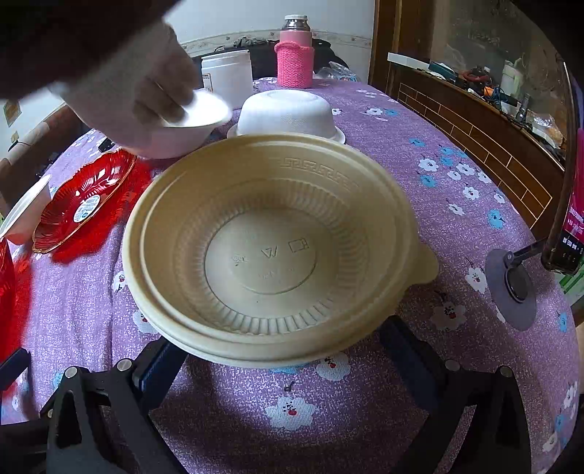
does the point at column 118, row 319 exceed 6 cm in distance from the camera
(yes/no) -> yes
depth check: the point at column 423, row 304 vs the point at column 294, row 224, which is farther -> the point at column 294, row 224
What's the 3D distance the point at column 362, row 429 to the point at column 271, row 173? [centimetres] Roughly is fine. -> 17 cm
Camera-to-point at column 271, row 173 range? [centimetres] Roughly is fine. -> 15 cm
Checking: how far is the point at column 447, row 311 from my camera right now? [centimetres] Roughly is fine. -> 11 cm
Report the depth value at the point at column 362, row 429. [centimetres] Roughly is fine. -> 8 cm
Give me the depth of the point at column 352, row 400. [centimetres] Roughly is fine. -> 9 cm
